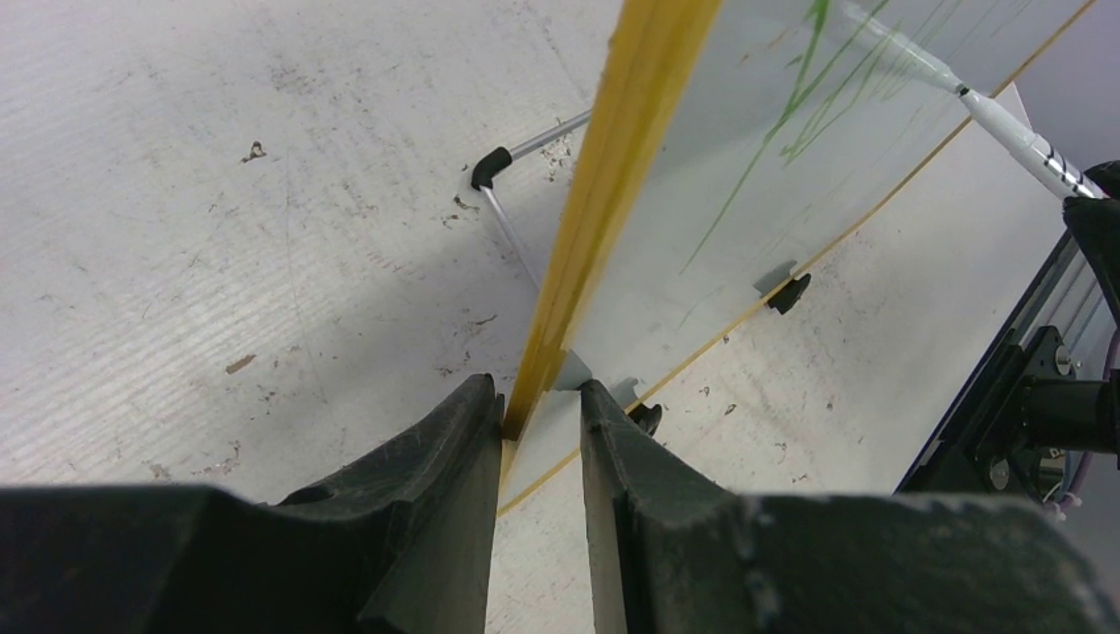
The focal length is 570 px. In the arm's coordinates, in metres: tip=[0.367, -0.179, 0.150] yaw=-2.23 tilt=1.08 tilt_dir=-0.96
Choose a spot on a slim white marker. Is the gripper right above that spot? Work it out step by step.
Slim white marker: pixel (1024, 144)
Where the gripper would land: (410, 388)
Offset right in the picture ≈ 0.170 m
Offset up in the picture ≈ 0.087 m
Picture right, in the arm's axes = (cos(yaw), sin(yaw)) = (cos(-2.23), sin(-2.23)) = (-0.612, -0.790)
Picture up, in the arm's axes = (-sin(yaw), cos(yaw)) = (0.790, -0.612)
Move = offset right * picture right + offset up * picture up = 0.170 * (-0.612, -0.790) + 0.087 * (0.790, -0.612) = (-0.035, -0.188) m
New position = tip + move = (0.367, -0.179) + (-0.035, -0.188) = (0.332, -0.367) m
Distance to move = sqrt((-0.035)^2 + (-0.188)^2) = 0.191 m
Lined up (within 0.02 m)? 0.191 >= 0.02, so no
